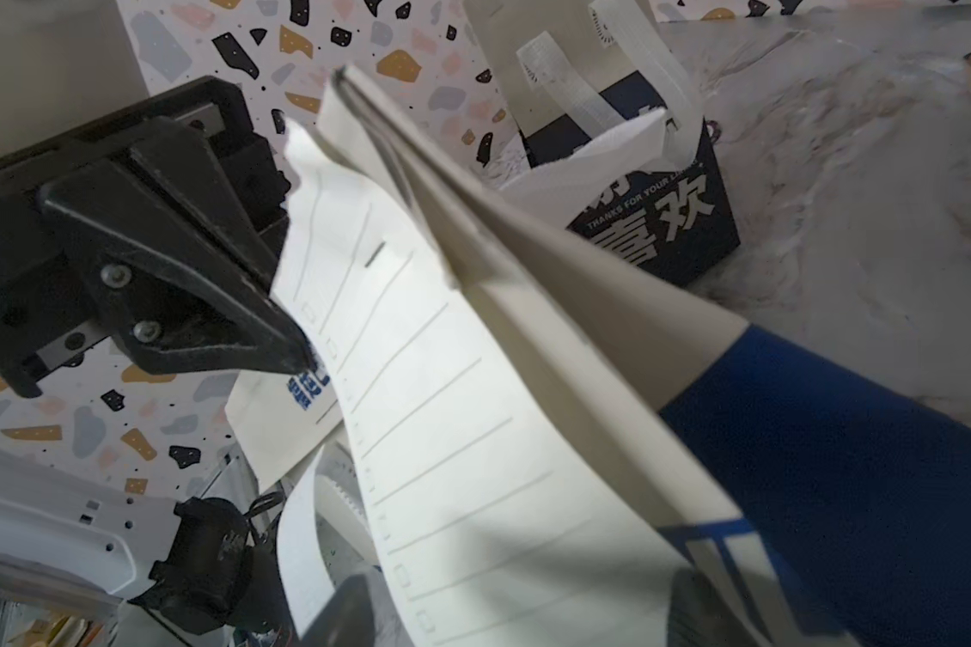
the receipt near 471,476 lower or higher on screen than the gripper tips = Higher
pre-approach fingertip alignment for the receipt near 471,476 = Left by 10 mm and up by 11 mm
